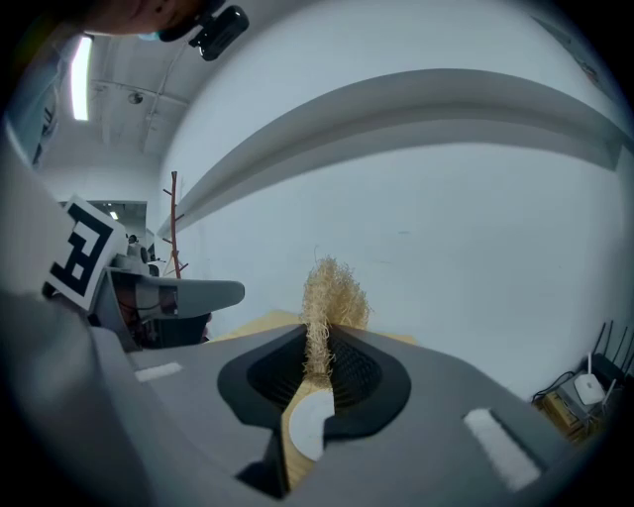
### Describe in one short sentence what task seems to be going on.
A bristled tool is being handled at a black ribbed object on a grey table, perhaps to pick it up or put it down.

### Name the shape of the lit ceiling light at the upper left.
A long, narrow strip

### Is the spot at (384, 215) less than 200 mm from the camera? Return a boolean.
false

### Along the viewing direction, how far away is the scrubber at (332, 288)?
115 mm

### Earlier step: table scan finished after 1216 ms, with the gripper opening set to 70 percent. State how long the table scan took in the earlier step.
The table scan took 1216 ms.

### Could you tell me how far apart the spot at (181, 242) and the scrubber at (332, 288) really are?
1998 mm

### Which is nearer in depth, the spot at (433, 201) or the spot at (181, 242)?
the spot at (433, 201)

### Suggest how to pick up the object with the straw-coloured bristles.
Grip its handle, not the bristles.

